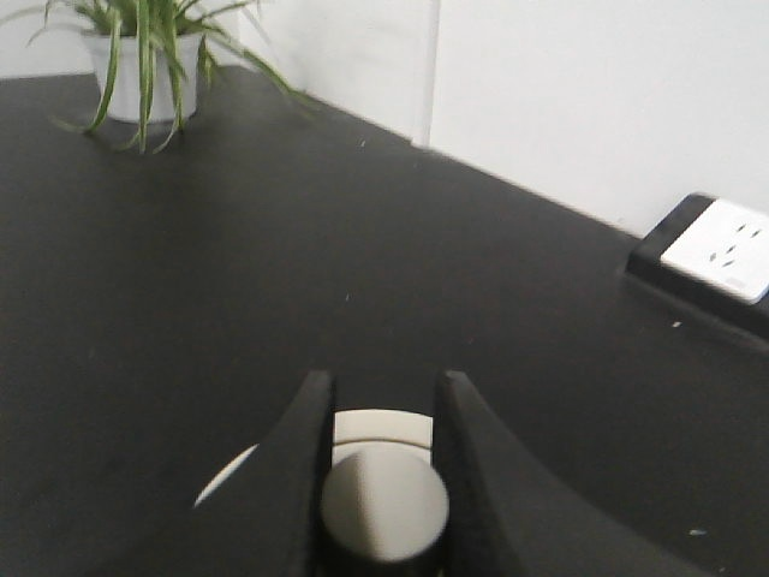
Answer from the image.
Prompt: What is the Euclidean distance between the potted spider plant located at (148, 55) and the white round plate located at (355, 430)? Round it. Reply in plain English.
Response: Straight-line distance, the potted spider plant located at (148, 55) to the white round plate located at (355, 430): 82 centimetres.

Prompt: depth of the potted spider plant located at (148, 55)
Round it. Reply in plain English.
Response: Relative to the camera, the potted spider plant located at (148, 55) sits at a depth of 83 centimetres.

